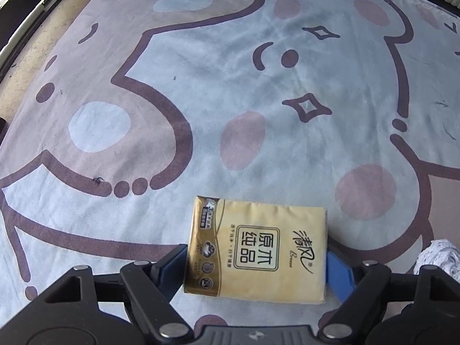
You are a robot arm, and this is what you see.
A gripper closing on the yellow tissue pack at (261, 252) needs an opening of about 0.068 m.
